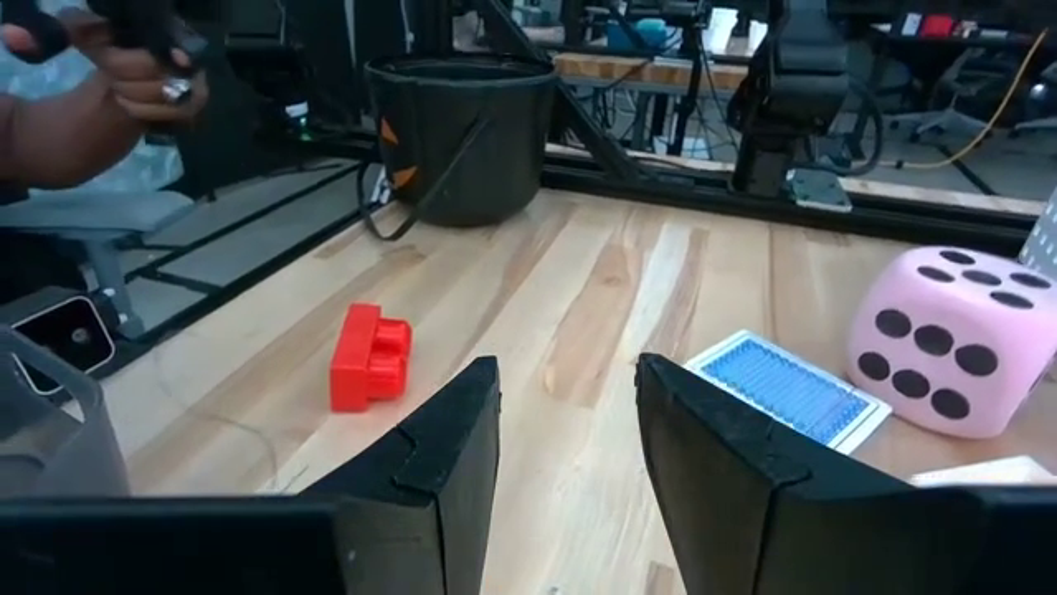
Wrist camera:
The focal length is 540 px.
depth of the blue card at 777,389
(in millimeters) 291 mm
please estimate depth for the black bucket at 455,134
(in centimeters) 43.7 cm
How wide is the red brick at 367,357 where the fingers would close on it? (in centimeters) 3.9 cm
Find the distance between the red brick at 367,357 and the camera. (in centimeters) 28.8 cm
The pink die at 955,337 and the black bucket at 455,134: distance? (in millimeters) 354 mm
